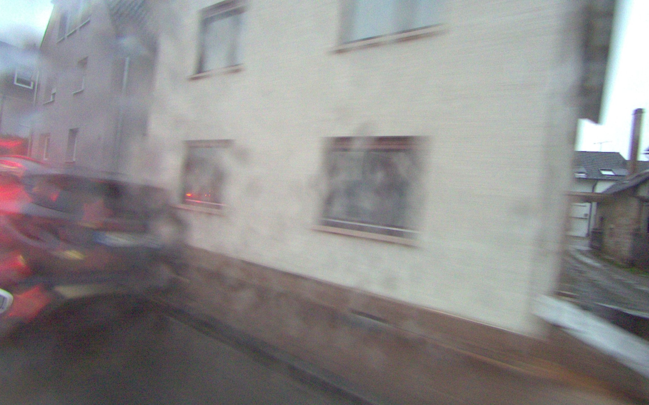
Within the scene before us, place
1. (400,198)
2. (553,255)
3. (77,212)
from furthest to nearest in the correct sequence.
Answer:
(400,198) → (553,255) → (77,212)

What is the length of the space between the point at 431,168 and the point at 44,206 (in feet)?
13.3

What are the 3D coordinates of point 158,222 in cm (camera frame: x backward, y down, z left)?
(-347, 11, 175)

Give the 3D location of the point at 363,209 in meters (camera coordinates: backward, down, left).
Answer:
(-5.42, -0.04, -0.61)

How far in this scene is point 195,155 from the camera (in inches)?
297

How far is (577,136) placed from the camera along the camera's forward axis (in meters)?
3.48

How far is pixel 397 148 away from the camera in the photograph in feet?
15.3

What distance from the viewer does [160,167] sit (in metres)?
7.65

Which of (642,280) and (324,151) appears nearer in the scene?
(324,151)

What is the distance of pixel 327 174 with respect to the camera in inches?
210

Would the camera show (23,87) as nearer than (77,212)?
No

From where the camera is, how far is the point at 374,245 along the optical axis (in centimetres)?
469

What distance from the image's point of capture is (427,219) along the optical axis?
434 centimetres

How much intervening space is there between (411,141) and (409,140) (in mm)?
34

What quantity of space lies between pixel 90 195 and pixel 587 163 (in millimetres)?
49289

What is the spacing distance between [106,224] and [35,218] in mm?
500

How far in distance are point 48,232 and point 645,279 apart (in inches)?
733

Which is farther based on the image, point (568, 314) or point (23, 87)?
point (23, 87)

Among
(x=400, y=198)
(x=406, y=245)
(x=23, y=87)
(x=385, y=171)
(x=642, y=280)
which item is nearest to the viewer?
(x=406, y=245)

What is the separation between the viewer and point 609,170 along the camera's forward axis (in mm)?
36695

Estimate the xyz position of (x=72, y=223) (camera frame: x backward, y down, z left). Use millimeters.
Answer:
(-2881, 104, 2186)

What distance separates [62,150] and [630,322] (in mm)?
18932

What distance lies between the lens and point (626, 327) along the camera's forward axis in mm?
5438
